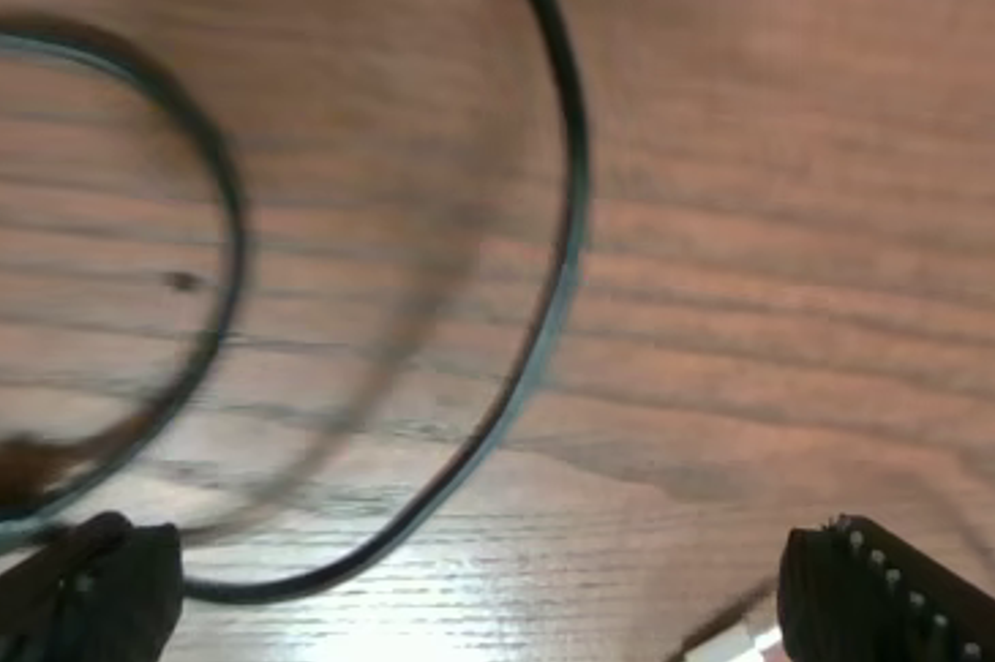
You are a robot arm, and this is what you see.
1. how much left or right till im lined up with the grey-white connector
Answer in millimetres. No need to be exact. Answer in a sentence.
The lateral offset of the grey-white connector from the gripper fingertips is 62 millimetres right.
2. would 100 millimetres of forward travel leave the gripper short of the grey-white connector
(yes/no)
No.
